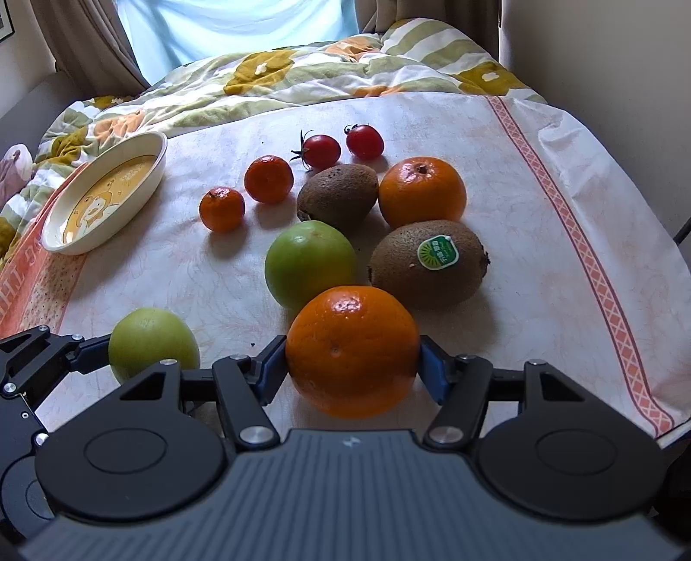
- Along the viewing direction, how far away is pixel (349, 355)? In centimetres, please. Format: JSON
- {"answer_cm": 11.0}
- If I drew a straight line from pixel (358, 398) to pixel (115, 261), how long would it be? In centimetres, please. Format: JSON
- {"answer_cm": 26.9}
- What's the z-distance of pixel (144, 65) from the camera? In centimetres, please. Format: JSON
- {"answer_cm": 118.3}
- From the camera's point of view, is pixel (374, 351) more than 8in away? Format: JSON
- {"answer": false}
